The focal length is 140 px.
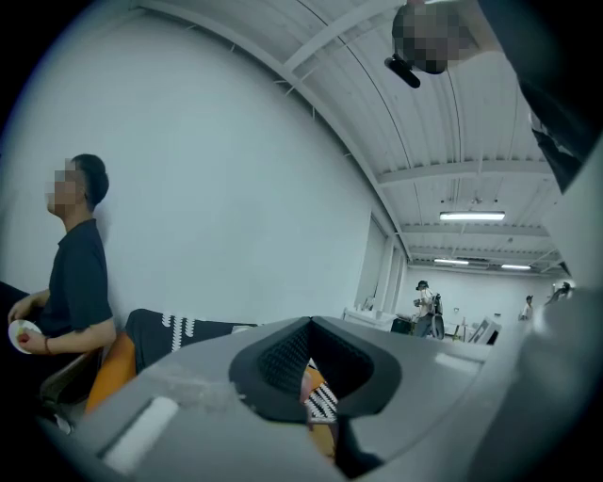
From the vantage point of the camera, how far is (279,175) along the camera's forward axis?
1.022 meters

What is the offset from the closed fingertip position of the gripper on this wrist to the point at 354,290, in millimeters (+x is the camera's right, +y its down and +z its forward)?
(595, 539, 1706)

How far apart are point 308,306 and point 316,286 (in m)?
0.190

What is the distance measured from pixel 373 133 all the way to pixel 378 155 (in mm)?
371

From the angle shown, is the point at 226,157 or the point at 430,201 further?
the point at 430,201

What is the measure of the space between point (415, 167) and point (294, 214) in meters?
1.917

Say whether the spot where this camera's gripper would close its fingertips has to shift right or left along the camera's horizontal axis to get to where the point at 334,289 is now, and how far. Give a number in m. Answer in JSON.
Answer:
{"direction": "right", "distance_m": 0.256}

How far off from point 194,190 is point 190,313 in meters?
0.670

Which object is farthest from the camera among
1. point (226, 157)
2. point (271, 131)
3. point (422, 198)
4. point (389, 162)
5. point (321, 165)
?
point (422, 198)

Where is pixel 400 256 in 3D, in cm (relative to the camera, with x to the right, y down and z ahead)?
(278.8, 32.4, 395.1)

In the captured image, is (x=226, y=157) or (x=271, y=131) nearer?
(x=226, y=157)

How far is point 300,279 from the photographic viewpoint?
3.780ft

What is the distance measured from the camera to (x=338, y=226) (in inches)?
61.05

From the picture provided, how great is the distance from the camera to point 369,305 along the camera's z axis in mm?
1982

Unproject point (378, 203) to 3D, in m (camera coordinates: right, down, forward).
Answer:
(1.296, -0.793, 2.497)

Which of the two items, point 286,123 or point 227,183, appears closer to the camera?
point 227,183

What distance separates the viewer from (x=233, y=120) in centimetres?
74.5

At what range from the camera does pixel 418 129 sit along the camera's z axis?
1.123m

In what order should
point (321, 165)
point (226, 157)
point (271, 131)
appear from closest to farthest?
point (226, 157) < point (271, 131) < point (321, 165)

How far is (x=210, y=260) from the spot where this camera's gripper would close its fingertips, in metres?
0.810

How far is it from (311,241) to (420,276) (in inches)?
205.77

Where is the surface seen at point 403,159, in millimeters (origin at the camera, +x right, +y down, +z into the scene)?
(1308, -1200, 1607)

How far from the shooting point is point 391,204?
8.757 ft

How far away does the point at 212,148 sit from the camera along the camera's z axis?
68.1 cm

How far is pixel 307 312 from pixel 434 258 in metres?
4.855

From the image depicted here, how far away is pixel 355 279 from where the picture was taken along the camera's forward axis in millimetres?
1826

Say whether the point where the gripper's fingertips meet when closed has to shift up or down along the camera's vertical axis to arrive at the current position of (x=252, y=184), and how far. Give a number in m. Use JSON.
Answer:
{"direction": "up", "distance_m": 0.466}
